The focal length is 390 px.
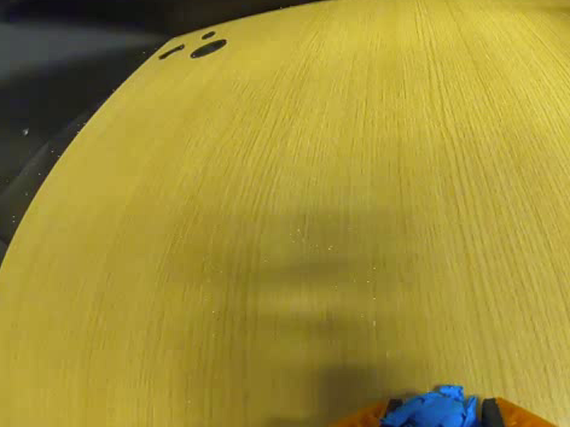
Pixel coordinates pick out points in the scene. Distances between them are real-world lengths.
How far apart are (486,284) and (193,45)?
1.858 feet

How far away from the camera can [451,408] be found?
10.6 centimetres

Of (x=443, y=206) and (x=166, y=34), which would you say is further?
(x=166, y=34)

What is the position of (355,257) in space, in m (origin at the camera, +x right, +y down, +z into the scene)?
(0.035, 0.025, 0.192)

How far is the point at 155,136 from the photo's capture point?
36.0 cm

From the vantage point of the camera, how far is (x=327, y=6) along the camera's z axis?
1.625 ft

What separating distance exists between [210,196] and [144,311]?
97 mm

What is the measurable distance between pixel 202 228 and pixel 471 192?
0.544 ft

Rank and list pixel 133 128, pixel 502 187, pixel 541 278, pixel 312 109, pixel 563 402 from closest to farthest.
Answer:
pixel 563 402 < pixel 541 278 < pixel 502 187 < pixel 312 109 < pixel 133 128

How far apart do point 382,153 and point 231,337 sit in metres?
0.153

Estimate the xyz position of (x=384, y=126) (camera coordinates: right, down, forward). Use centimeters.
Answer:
(6.6, -7.0, 25.8)

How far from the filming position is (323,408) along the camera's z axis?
0.147 m

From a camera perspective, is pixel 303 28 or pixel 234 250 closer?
pixel 234 250

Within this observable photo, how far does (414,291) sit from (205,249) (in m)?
0.127

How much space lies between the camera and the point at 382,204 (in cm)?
21.0

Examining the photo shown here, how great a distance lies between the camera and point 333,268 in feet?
0.631

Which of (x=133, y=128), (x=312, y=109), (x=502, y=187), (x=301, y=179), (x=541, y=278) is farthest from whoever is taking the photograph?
(x=133, y=128)

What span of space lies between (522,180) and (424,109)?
102mm

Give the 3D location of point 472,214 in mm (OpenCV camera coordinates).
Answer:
(98, 0, 185)

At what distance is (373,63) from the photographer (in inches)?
12.98

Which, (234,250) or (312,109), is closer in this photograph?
(234,250)

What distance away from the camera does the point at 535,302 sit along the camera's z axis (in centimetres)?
14.1

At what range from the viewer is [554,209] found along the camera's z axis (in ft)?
0.553
